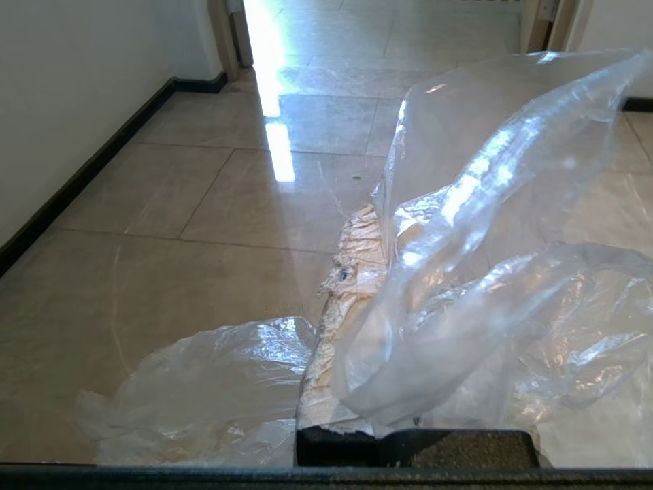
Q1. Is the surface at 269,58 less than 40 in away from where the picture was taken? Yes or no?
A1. No

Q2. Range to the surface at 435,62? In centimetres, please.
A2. Approx. 176.0 cm

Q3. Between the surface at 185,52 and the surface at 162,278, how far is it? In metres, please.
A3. Approx. 0.965 m

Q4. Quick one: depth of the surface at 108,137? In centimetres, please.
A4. Approx. 137.7 cm

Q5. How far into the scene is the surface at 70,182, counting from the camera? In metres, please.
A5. Approx. 1.240 m

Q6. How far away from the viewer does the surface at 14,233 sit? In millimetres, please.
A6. Approx. 1086 mm

